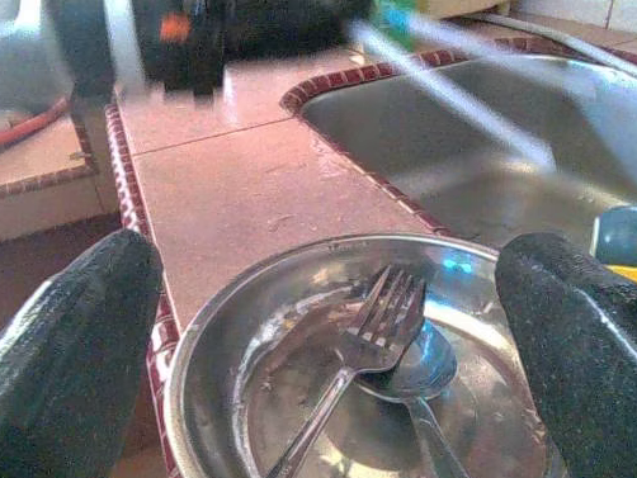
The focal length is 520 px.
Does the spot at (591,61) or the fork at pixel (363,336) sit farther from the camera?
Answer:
The spot at (591,61)
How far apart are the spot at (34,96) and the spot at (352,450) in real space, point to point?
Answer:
203 mm
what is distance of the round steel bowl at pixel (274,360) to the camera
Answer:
219 mm
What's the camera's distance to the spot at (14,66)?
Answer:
212 mm
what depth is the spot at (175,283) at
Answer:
276 mm
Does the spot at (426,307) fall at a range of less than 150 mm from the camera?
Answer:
Nope
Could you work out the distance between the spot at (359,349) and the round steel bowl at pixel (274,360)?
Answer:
38 mm
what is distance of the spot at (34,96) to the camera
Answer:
225 mm
